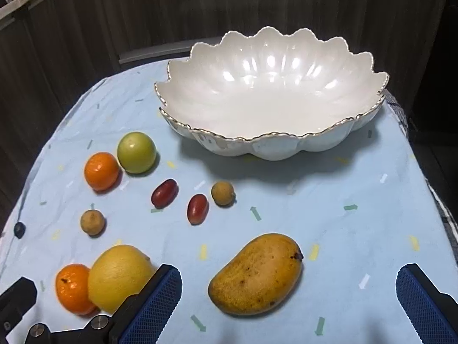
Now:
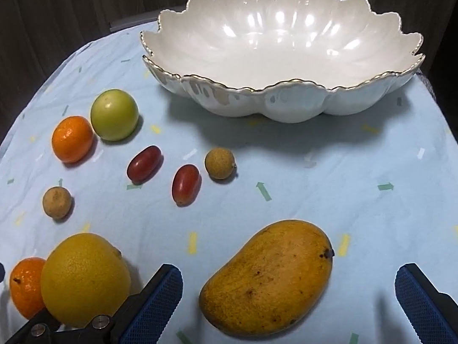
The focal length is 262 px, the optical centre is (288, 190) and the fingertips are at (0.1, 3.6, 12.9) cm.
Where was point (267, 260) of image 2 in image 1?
[254, 259]
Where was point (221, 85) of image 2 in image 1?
[220, 136]
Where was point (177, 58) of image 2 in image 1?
[186, 103]
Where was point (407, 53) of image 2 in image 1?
[374, 92]
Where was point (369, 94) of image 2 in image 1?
[334, 136]
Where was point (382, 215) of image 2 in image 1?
[346, 229]
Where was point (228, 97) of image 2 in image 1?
[226, 144]
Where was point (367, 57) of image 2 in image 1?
[343, 96]
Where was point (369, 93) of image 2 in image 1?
[334, 135]
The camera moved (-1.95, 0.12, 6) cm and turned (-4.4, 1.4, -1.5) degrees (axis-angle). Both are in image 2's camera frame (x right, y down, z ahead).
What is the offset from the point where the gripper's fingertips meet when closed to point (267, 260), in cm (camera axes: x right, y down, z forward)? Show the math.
Same point in image 1: (254, 259)
Lens distortion: too large to triangulate
Depth by eye ≈ 12.2 cm
Right of the camera = (x - centre x) * depth / focal length = (267 - 288) * 12.2 / 262 = -1.0 cm
Down from the camera = (y - centre y) * depth / focal length = (260 - 190) * 12.2 / 262 = 3.3 cm
From the fingertips = (right, down, depth) - fingertips = (-1.0, 3.3, 12.2) - (0.1, 3.6, 12.9) = (-1.1, -0.3, -0.7) cm
If I closed now, would that point be between the fingertips? yes
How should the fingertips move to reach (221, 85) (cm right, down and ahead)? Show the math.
Same point in image 1: (220, 136)
Lens distortion: too large to triangulate
Depth by eye ≈ 14.7 cm
Right of the camera ≈ -4.1 cm
Down from the camera ≈ -6.4 cm
From the fingertips = (right, down, depth) - fingertips = (-4.1, -6.4, 14.7) - (0.1, 3.6, 12.9) = (-4.2, -10.0, 1.8) cm
If I closed now, would that point be between the fingertips? no
